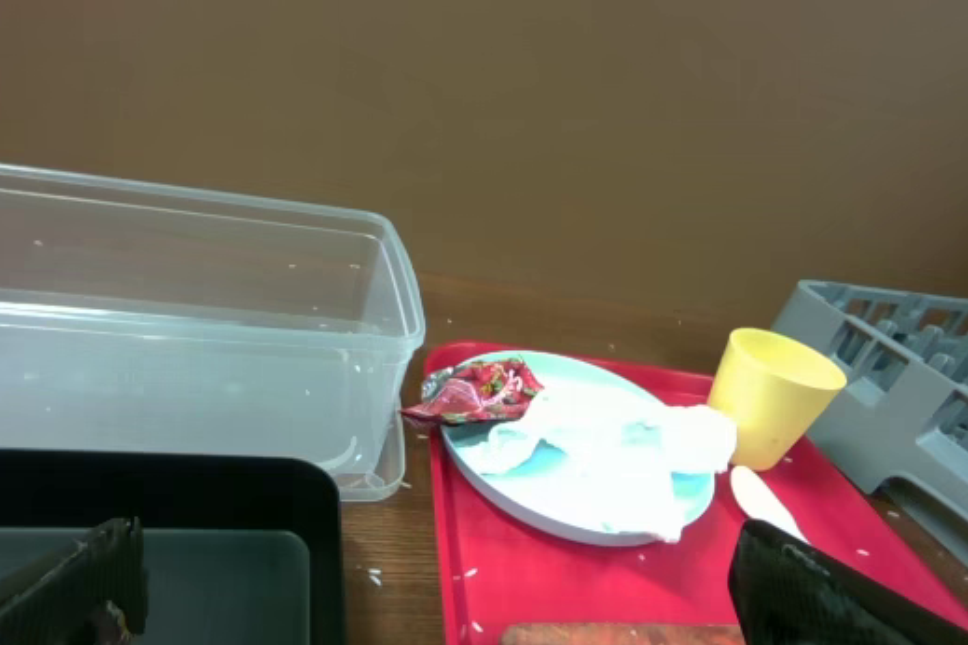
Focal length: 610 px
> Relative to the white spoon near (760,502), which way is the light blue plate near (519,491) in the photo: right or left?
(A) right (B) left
(B) left
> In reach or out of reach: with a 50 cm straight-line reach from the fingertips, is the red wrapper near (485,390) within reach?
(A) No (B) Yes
(B) Yes
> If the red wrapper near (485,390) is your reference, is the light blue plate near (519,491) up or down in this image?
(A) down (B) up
(A) down
